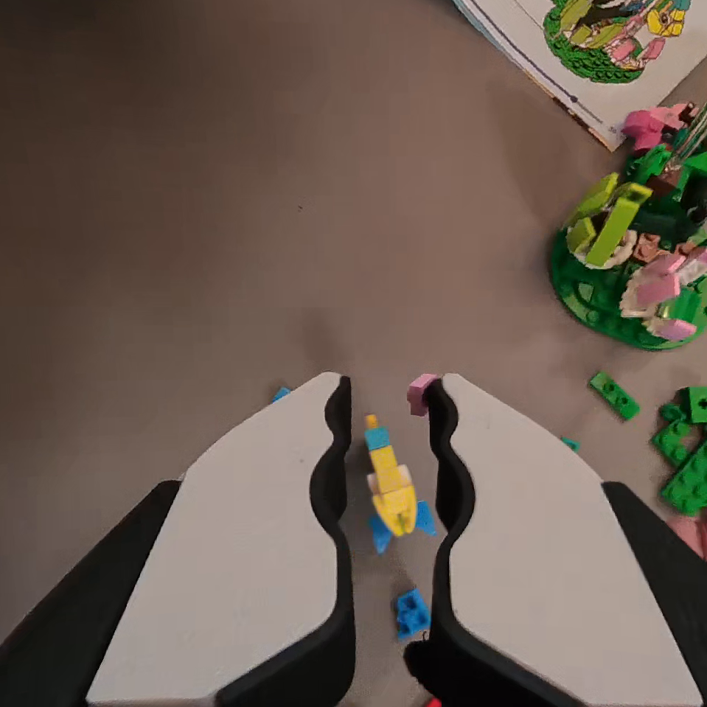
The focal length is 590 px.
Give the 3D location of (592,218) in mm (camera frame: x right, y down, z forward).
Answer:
(97, -52, 238)

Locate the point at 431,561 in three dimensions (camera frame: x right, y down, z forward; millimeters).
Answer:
(35, 92, 247)

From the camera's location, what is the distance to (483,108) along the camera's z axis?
286mm

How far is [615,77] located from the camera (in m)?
0.286

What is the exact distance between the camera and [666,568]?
74 millimetres

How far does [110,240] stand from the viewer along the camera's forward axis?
281mm

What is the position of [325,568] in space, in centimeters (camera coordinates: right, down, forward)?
(-0.3, 2.9, 7.7)

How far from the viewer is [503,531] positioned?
0.082 metres

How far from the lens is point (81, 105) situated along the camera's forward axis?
11.59 inches

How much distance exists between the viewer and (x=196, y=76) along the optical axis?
0.295 m

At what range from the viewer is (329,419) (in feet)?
0.363

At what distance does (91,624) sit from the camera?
0.071 m
